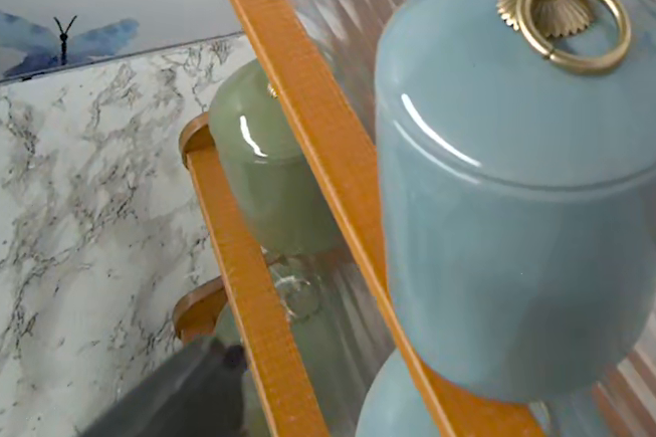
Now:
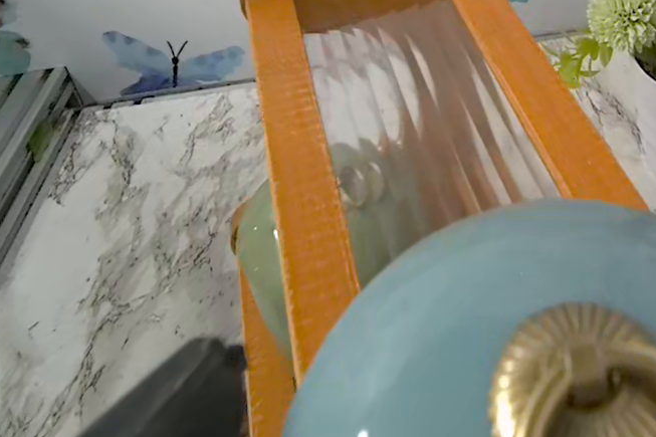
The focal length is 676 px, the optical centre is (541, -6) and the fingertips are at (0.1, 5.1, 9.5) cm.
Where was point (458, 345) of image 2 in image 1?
[468, 2]
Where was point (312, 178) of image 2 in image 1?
[294, 39]
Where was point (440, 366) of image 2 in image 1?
[459, 15]
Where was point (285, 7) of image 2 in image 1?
out of view
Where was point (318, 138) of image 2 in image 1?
[291, 16]
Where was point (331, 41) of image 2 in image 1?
out of view
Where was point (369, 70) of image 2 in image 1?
out of view
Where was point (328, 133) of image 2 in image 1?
[296, 15]
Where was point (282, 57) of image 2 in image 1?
out of view
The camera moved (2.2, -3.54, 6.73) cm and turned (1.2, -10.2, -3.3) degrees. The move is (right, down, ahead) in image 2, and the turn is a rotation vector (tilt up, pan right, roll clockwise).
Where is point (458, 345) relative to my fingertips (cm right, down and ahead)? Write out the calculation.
Match in image 1: (468, 2)
Lens distortion: small
With the camera's turn undone = (468, 2) rotated by (-1.2, 10.2, 3.3) degrees = (588, 15)
Shift in y = 15 - 345 = -330 px
Pixels from centre = 15 - (-6) = 21 px
Depth = (focal length · move down - pixels from centre · move ahead) / shift = (676 · (-3.54) - 21 · 6.73) / (-330) = (-2393.04 - 141.33) / (-330) = -2534.37 / (-330) = 7.7 cm
Right of the camera ≈ -1.0 cm
Down from the camera ≈ 3.7 cm
Offset = (right, down, depth) - fingertips = (-1.0, 3.7, 7.7) - (0.1, 5.1, 9.5) = (-1.1, -1.4, -1.8) cm
Between the fingers? no
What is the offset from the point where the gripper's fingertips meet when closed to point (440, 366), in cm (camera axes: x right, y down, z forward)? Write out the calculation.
Match in image 1: (459, 15)
Lens distortion: small
With the camera's turn undone = (459, 15) rotated by (-1.2, 10.2, 3.3) degrees = (578, 28)
Shift in y = 28 - 366 = -338 px
Pixels from centre = 28 - (-6) = 34 px
Depth = (focal length · move down - pixels from centre · move ahead) / shift = (676 · (-3.54) - 34 · 6.73) / (-338) = (-2393.04 - 228.82) / (-338) = -2621.86 / (-338) = 7.8 cm
Right of the camera ≈ -1.2 cm
Down from the camera ≈ 4.0 cm
Offset = (right, down, depth) - fingertips = (-1.2, 4.0, 7.8) - (0.1, 5.1, 9.5) = (-1.3, -1.1, -1.7) cm
Between the fingers? maybe
